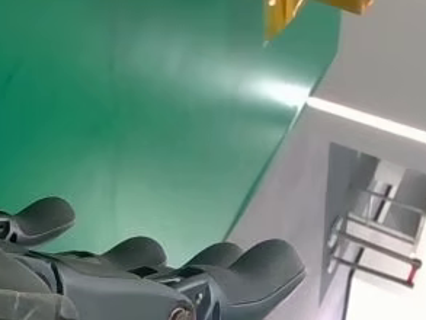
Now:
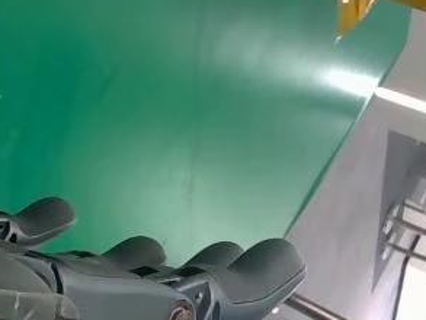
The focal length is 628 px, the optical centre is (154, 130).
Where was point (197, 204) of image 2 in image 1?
[121, 214]
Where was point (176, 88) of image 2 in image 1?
[90, 88]
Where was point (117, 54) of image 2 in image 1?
[18, 49]
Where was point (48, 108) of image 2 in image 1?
out of view
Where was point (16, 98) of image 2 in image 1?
out of view
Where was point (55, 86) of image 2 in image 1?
out of view
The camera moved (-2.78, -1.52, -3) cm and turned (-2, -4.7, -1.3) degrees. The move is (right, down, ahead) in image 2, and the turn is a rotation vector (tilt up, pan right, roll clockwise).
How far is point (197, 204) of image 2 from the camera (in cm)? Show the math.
Same point in image 1: (121, 214)
Lens distortion: small
Without the rotation = (121, 214) rotated by (2, 4.7, 1.3) degrees = (171, 192)
Disparity in x = 171 − 197 = -26 px
Pixels from centre = 171 − 154 = 17 px
Depth = (focal length × move right − pixels from centre × move ahead) / disparity = (628 × (-2.78) − 17 × (-3)) / (-26) = (-1745.84 − (-51)) / (-26) = -1694.84 / (-26) = 65.2 cm
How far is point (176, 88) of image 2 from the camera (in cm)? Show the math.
Same point in image 1: (90, 88)
Lens distortion: small
Without the rotation = (90, 88) rotated by (2, 4.7, 1.3) degrees = (143, 65)
Disparity in x = 143 − 176 = -33 px
Pixels from centre = 143 − 154 = -11 px
Depth = (focal length × move right − pixels from centre × move ahead) / disparity = (628 × (-2.78) − (-11) × (-3)) / (-33) = (-1745.84 − 33) / (-33) = -1778.84 / (-33) = 53.9 cm
